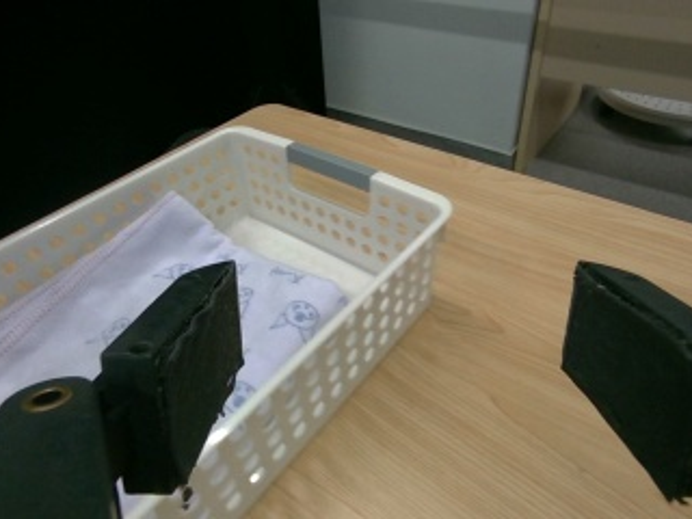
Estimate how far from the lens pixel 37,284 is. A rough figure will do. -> about 12 in
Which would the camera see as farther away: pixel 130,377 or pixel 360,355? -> pixel 360,355
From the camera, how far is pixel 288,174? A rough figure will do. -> about 14 in
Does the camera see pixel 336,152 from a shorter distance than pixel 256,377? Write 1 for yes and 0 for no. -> 0
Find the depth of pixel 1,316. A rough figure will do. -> about 12 in
